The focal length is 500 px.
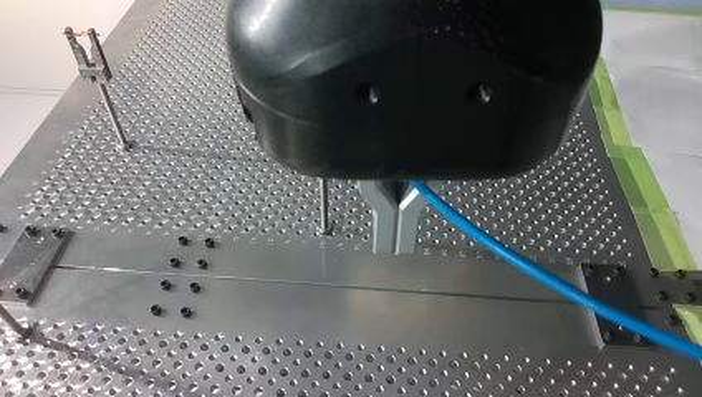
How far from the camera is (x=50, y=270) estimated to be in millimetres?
541

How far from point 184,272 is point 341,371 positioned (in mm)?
204

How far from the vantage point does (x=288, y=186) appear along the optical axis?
2.095 ft

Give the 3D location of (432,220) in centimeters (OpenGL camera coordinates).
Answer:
(9.2, -0.8, -60.6)

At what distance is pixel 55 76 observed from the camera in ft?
5.82

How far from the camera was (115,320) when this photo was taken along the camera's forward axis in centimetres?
50.5

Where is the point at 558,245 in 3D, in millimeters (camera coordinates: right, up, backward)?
(234, -37, -585)

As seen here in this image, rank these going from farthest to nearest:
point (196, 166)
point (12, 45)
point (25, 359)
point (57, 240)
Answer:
1. point (12, 45)
2. point (196, 166)
3. point (57, 240)
4. point (25, 359)

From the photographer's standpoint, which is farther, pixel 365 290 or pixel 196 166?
pixel 196 166

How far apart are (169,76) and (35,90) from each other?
4.493 ft

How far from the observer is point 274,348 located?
0.49 metres

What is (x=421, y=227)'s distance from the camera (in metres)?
0.60

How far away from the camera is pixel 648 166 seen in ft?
2.23

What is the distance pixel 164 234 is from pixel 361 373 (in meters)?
0.28

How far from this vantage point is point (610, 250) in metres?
0.58

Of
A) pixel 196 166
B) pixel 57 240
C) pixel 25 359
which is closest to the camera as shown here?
pixel 25 359

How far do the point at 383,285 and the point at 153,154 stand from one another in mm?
359

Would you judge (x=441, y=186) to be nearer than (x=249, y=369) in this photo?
No

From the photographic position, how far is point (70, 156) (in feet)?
2.17

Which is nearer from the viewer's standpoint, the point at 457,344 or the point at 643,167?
the point at 457,344

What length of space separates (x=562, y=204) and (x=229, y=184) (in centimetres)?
41.8

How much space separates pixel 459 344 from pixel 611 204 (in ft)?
0.95

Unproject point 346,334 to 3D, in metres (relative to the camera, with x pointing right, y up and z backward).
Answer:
(-0.010, -0.121, -0.504)
